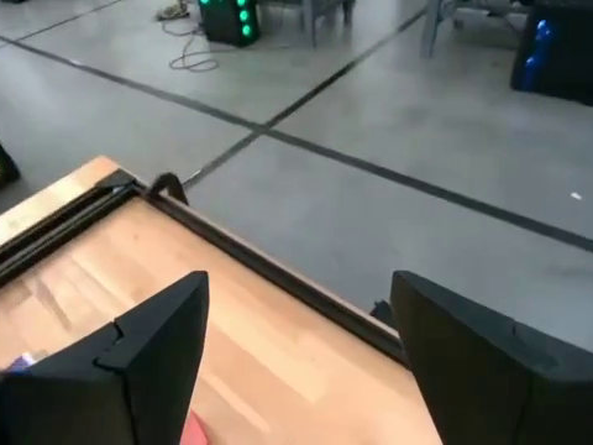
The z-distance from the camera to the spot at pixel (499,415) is 2.7 in.
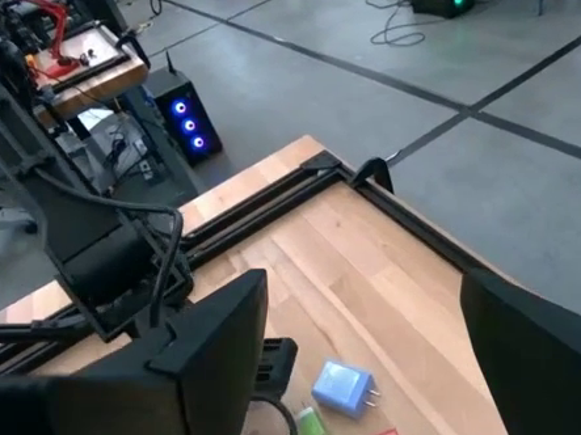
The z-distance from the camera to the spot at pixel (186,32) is 203.4 in.
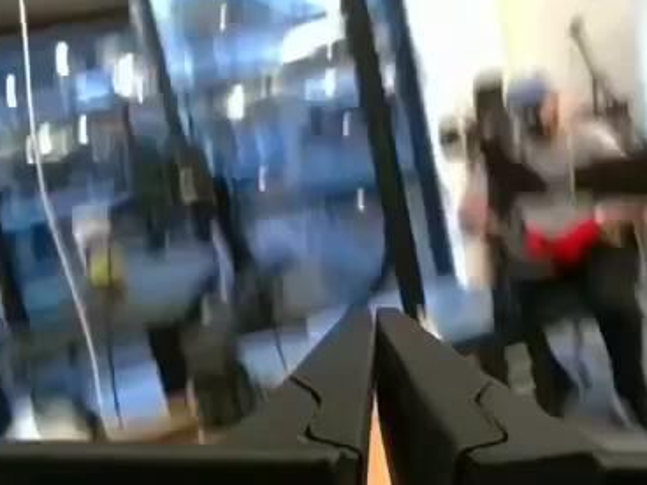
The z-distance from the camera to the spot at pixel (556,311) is 83.8 in.
